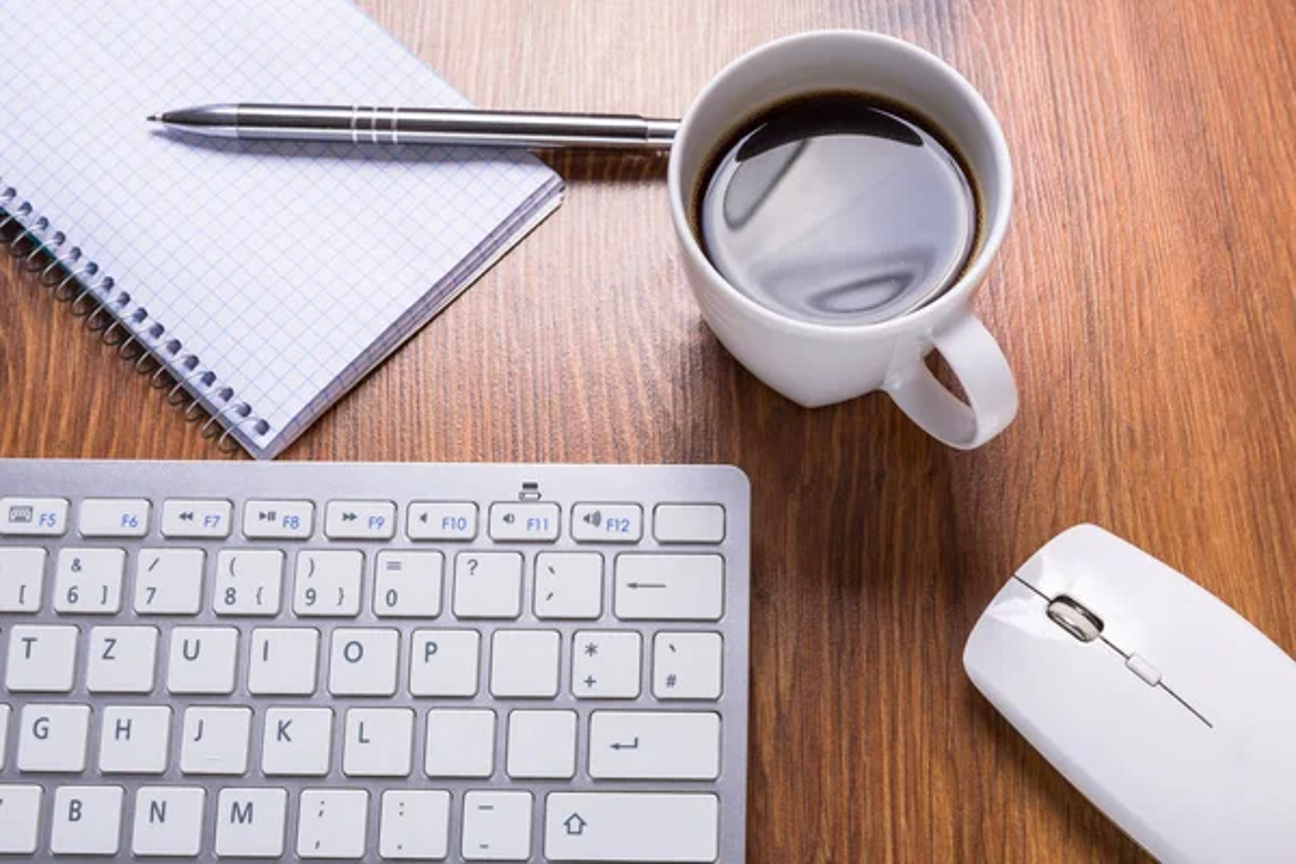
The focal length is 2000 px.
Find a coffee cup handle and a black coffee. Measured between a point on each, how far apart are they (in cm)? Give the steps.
Coffee cup handle: at (975, 381), depth ≈ 43.3 cm
Black coffee: at (837, 210), depth ≈ 46.6 cm
Gap in the image plane ≈ 4.9 cm
Depth gap = 46.6 - 43.3 = 3.3 cm
Distance = sqrt(gap in the image plane^2 + depth gap^2) = sqrt(4.9^2 + 3.3^2) = 5.9 cm
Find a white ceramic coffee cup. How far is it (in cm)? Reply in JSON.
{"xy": [882, 342], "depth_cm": 43.1}
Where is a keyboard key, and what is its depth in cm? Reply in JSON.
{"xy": [653, 746], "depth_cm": 44.9}
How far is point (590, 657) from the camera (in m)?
0.454
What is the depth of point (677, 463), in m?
0.481
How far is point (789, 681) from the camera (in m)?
0.466
